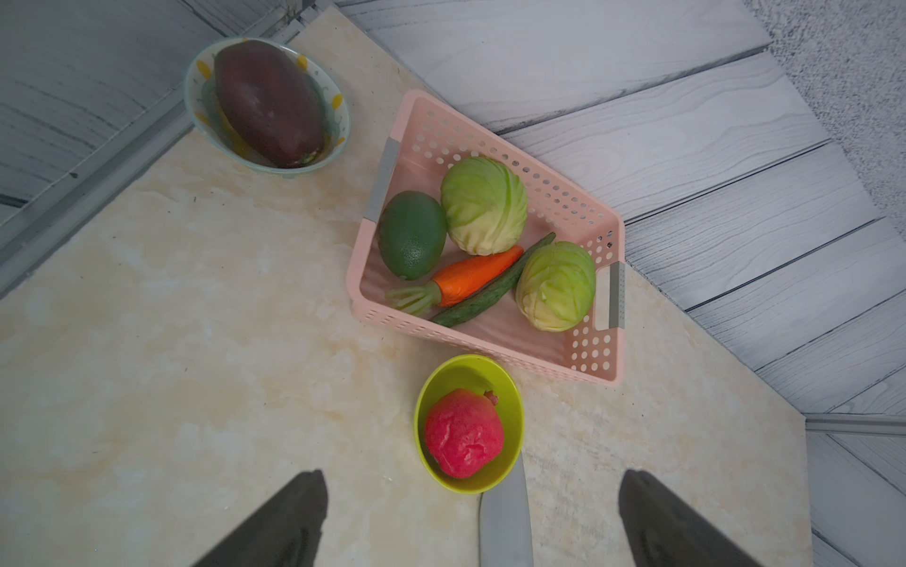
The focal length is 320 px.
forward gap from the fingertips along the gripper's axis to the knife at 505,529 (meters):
0.125
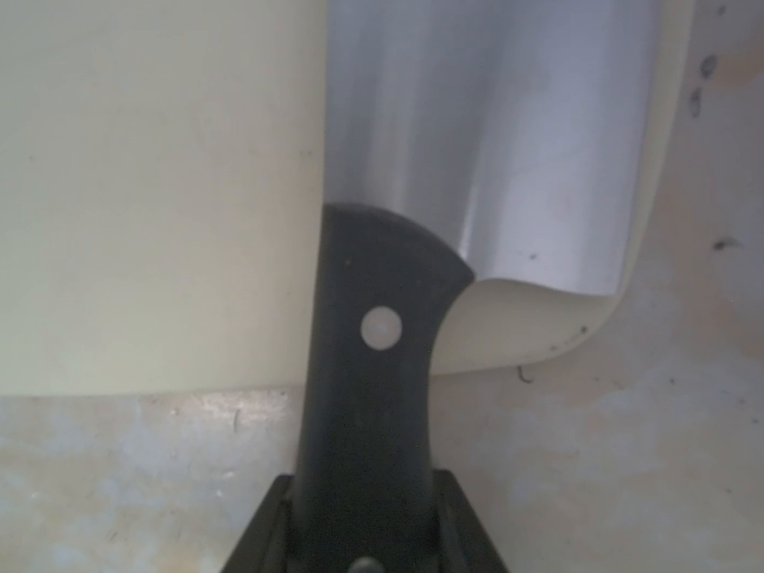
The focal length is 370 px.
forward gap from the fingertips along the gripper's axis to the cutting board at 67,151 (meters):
0.025
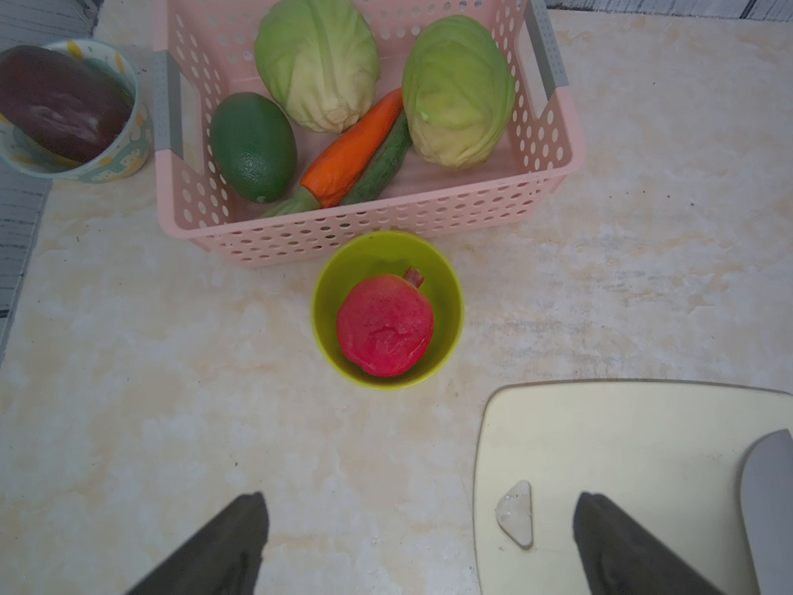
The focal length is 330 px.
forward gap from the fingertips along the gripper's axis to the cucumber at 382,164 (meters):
0.250
